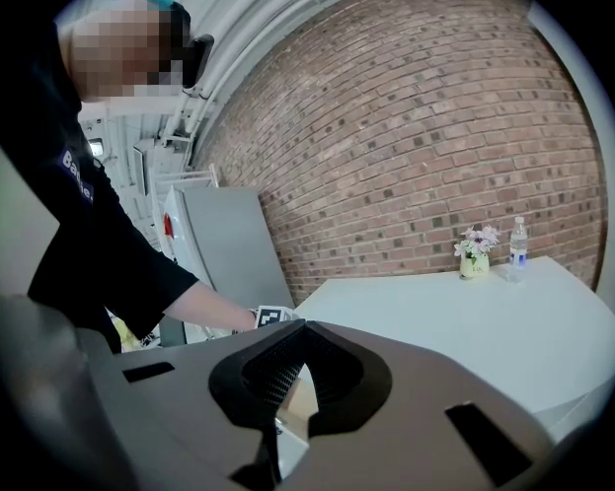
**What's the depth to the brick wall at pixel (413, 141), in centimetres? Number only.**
46.7

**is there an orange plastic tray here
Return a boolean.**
False

